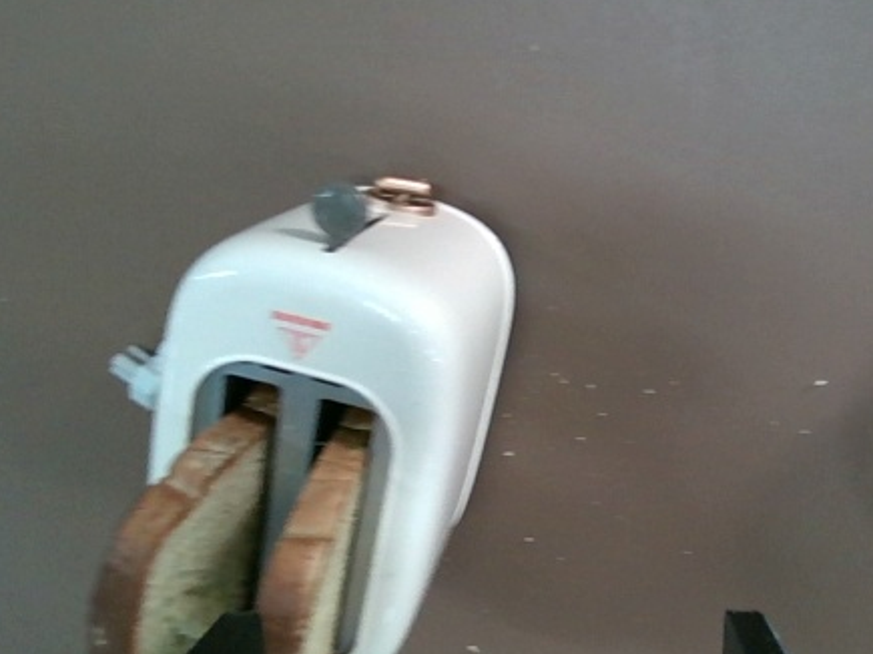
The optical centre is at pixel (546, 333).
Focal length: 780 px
Question: Suppose the camera sits at the origin with axes x right, y down, z forward. Where, in inches, is the bread slice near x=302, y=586?
Answer: (-3.5, 3.6, 11.0)

Question: Estimate the position of the white toaster with respect to the gripper's fingertips: three numbers x, y, z in inches, camera axes x right, y down, z forward.
Answer: (-2.4, -3.0, 5.7)

